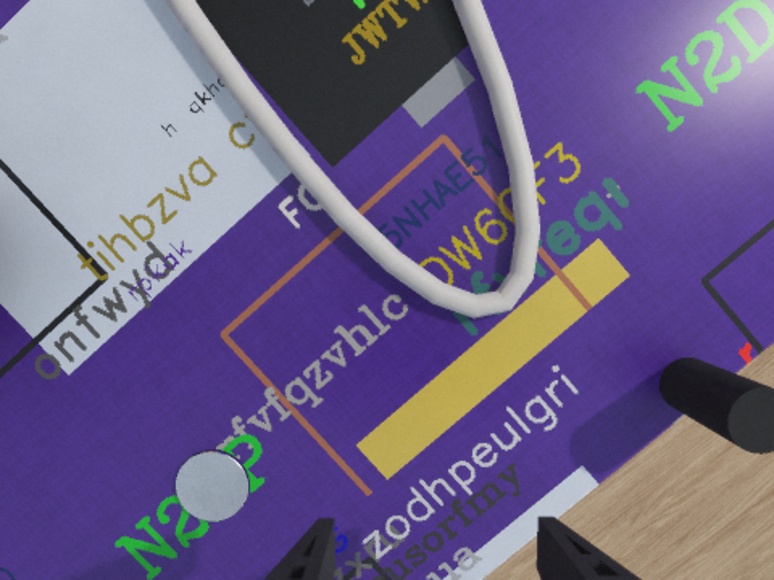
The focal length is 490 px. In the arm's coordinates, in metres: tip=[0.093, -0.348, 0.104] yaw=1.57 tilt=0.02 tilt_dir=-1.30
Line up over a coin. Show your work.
Coin: at (213, 485)
Where the gripper would land: (425, 448)
Gap right in the picture: about -0.064 m
Gap up in the picture: about -0.011 m
Picture right, in the arm's axes = (cos(yaw), sin(yaw)) = (cos(1.57), sin(1.57)) = (0.001, 1.000)
Picture up, in the arm's axes = (-sin(yaw), cos(yaw)) = (-1.000, 0.001)
Move = gap right * picture right + gap up * picture up = -0.064 * (0.001, 1.000) + (-0.011) * (-1.000, 0.001) = (0.011, -0.064) m
Goal = tip + move = (0.093, -0.348) + (0.011, -0.064) = (0.104, -0.412) m
Distance to move = sqrt(0.011^2 + (-0.064)^2) = 0.065 m
Lined up before the move (within 0.02 m)? 0.065 >= 0.02, so no
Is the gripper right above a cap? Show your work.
Cap: at (729, 405)
Where the gripper would land: (425, 448)
Gap right in the picture: about 0.071 m
Gap up in the picture: about 0.024 m
Picture right, in the arm's axes = (cos(yaw), sin(yaw)) = (cos(1.57), sin(1.57)) = (0.001, 1.000)
Picture up, in the arm's axes = (-sin(yaw), cos(yaw)) = (-1.000, 0.001)
Move = gap right * picture right + gap up * picture up = 0.071 * (0.001, 1.000) + 0.024 * (-1.000, 0.001) = (-0.024, 0.071) m
Goal = tip + move = (0.093, -0.348) + (-0.024, 0.071) = (0.069, -0.277) m
Distance to move = sqrt((-0.024)^2 + 0.071^2) = 0.075 m
Lined up (within 0.02 m)? 0.075 >= 0.02, so no
